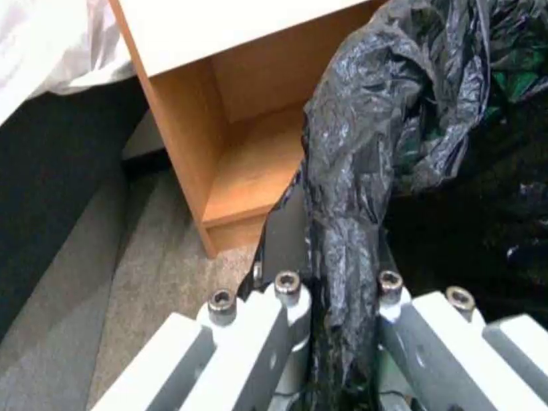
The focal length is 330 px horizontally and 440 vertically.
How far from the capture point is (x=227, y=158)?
715 millimetres

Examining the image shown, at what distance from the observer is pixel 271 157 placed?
670 mm

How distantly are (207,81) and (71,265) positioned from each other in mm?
377

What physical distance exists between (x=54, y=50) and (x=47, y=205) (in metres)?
0.148

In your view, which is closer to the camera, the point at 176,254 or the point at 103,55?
the point at 103,55

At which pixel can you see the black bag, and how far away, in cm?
[381, 133], 11.0 cm

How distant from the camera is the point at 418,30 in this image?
0.444 feet

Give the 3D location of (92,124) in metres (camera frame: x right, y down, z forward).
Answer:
(-0.271, -0.090, 0.495)

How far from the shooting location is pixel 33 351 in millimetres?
401

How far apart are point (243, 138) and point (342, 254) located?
2.219ft

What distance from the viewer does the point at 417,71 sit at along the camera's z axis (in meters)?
0.127

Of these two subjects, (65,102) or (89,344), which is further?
(89,344)

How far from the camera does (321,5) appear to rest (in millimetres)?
414

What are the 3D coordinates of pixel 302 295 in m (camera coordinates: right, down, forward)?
(0.009, 0.020, 0.098)

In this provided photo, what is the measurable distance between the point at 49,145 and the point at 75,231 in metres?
0.181

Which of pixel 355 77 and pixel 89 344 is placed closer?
pixel 355 77

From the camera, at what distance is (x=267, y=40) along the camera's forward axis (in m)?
0.735

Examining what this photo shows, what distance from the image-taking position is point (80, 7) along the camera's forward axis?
447 mm
